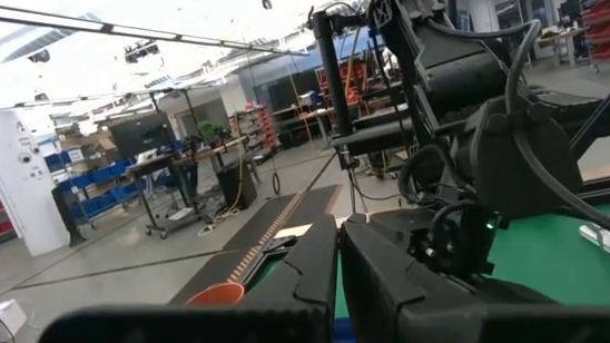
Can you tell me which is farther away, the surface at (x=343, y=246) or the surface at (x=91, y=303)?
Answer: The more distant is the surface at (x=91, y=303).
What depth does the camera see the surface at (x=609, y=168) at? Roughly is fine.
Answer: Somewhere near 66 cm.
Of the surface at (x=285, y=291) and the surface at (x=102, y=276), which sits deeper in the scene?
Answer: Farther: the surface at (x=102, y=276)
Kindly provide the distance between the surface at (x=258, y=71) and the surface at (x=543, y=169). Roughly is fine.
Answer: ~549 cm
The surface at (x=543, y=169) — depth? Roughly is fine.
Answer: 22 cm from the camera.
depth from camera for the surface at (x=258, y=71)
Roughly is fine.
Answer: It's about 542 cm away.
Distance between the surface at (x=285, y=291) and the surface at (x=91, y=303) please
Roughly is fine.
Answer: approx 357 cm
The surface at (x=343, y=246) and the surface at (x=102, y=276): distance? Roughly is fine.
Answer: About 408 cm apart.
